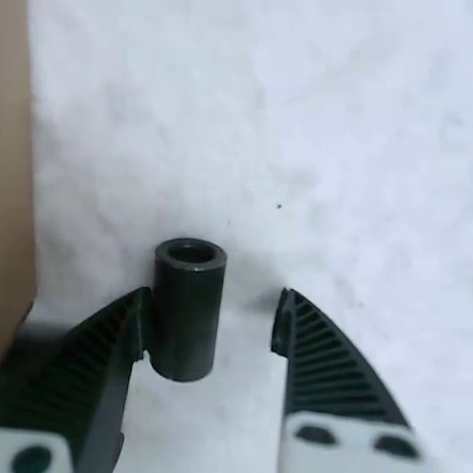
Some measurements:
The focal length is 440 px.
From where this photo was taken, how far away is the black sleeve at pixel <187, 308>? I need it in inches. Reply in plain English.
Looking through the camera, the black sleeve at pixel <187, 308> is about 4.4 inches away.
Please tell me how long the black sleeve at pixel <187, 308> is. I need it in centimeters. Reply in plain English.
In the real world, the longest dimension of the black sleeve at pixel <187, 308> is about 3.9 centimeters.
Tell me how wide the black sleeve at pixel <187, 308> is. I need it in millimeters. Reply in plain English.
The span of the black sleeve at pixel <187, 308> from edge to edge is 18 millimeters.
